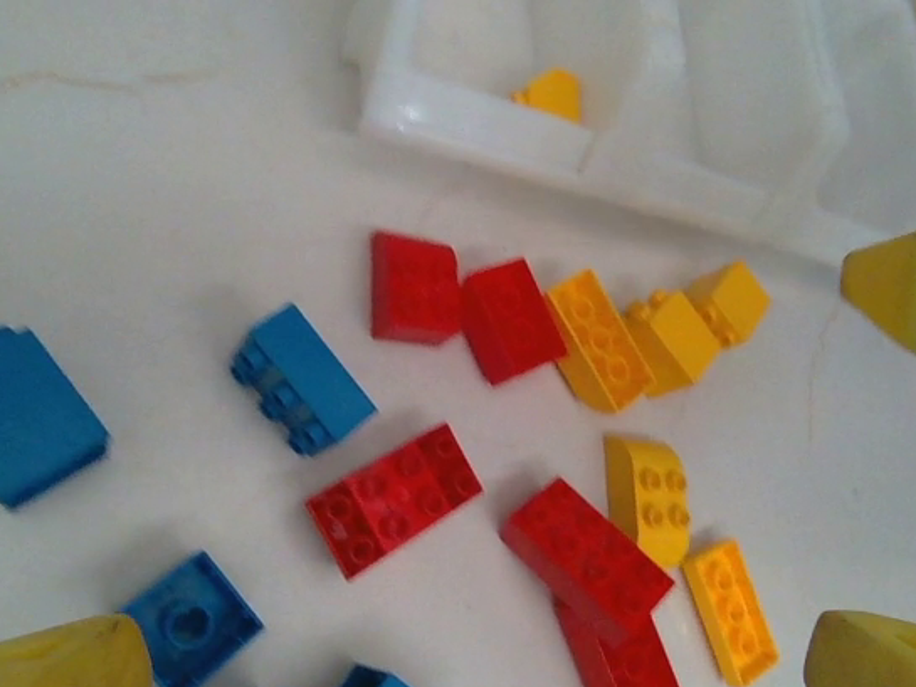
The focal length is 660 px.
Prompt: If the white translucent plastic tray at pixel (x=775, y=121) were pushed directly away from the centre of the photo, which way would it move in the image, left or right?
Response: right

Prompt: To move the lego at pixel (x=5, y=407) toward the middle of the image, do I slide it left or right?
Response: right

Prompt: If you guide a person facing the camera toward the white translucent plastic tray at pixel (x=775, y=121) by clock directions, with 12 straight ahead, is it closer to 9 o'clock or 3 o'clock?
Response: 9 o'clock

